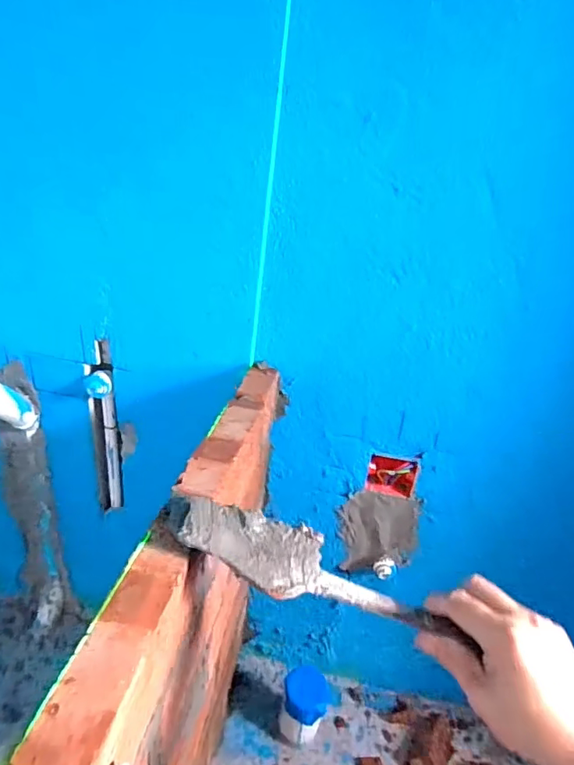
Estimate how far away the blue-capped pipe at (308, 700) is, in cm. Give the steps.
Edges: (311, 666), (299, 746)
Real size ~ 14.8 cm
Size in the image = sqrt((311 - 299)**2 + (746 - 666)**2) = 81 px
Focal length ~ 500 px
Distance from the camera = focal length * real size / size in the image = 500 * 14.8 / 81 = 91.4 cm
